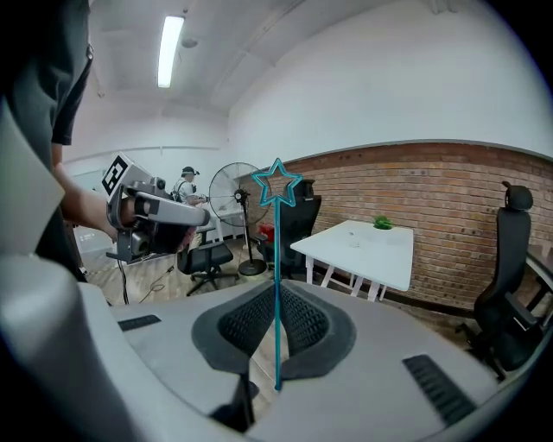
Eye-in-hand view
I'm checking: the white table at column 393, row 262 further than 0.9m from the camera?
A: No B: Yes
A

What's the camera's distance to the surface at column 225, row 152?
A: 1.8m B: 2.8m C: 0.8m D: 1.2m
B

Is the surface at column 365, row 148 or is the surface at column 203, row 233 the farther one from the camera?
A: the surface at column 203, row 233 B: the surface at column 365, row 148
A

